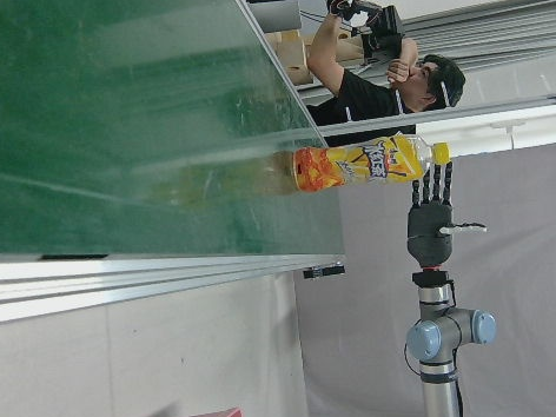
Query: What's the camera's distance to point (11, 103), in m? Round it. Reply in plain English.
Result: Depth: 0.2 metres.
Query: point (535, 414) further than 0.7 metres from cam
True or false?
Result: true
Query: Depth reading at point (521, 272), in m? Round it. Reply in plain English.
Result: Point (521, 272) sits about 1.6 metres away.
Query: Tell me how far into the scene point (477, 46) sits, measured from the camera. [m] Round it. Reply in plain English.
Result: Roughly 2.8 metres.
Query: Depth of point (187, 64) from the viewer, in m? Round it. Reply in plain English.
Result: I'd estimate 0.4 metres.
